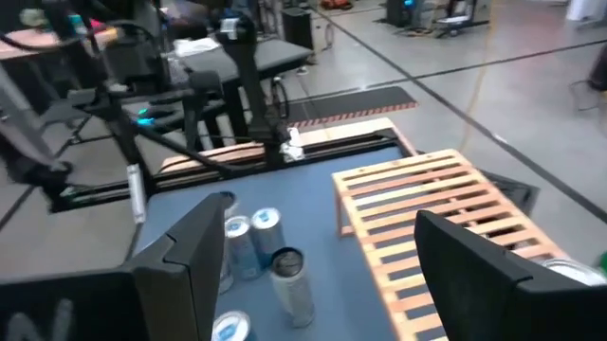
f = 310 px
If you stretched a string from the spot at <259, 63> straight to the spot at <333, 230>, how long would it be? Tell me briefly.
Estimated: 0.86 m.
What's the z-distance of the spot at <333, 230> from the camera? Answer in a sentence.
The spot at <333, 230> sits about 0.71 m away.
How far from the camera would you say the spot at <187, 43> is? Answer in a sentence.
I'd say 1.61 m.
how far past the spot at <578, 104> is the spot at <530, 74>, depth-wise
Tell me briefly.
By about 0.57 m.
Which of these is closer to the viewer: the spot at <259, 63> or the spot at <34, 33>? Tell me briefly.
The spot at <259, 63>, by the look of it.
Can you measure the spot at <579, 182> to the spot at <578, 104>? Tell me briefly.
Somewhere around 1.16 m.
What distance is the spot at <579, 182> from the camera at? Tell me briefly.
Depth: 1.92 m.
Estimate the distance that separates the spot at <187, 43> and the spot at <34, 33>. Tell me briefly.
approx 1.79 m
